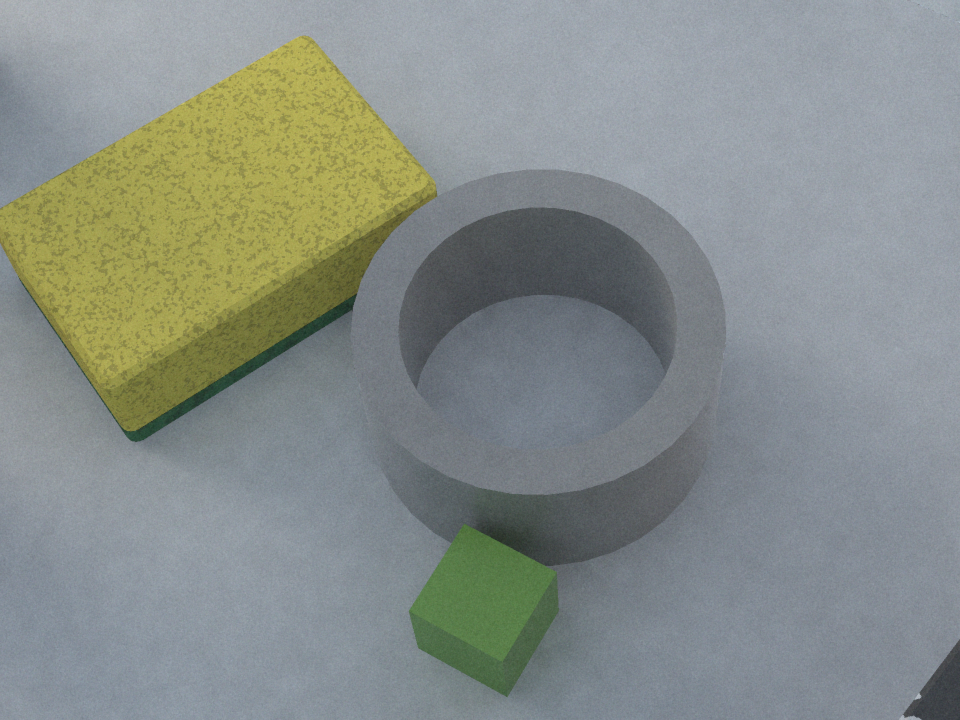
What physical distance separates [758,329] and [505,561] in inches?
4.61

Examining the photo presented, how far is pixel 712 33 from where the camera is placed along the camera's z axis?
1.950 ft

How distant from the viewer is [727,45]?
0.59 metres

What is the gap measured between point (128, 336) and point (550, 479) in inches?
5.13

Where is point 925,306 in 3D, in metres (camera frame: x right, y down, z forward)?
(0.134, -0.016, 0.540)

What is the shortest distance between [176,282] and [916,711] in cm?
34.0

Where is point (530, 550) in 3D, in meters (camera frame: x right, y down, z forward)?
(0.014, 0.053, 0.497)

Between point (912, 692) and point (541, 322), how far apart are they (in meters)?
0.15

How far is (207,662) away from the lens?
49.8 cm

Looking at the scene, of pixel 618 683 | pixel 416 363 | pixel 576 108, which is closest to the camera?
pixel 618 683

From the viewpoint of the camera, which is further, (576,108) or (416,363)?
(576,108)

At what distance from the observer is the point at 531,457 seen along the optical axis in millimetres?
470

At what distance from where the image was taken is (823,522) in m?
0.51

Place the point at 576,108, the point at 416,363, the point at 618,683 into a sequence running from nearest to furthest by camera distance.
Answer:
1. the point at 618,683
2. the point at 416,363
3. the point at 576,108

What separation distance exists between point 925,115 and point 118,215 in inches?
10.03

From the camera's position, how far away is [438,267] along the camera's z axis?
0.51 m

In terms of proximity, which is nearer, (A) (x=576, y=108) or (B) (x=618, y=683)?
(B) (x=618, y=683)

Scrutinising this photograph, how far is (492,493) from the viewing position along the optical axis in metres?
0.47

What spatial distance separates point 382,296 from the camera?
0.50 metres

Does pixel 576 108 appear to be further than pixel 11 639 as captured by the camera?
Yes

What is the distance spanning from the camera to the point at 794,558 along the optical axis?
0.50m

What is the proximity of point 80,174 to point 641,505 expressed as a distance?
0.638 feet

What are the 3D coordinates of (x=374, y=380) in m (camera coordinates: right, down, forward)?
(-0.028, 0.006, 0.484)
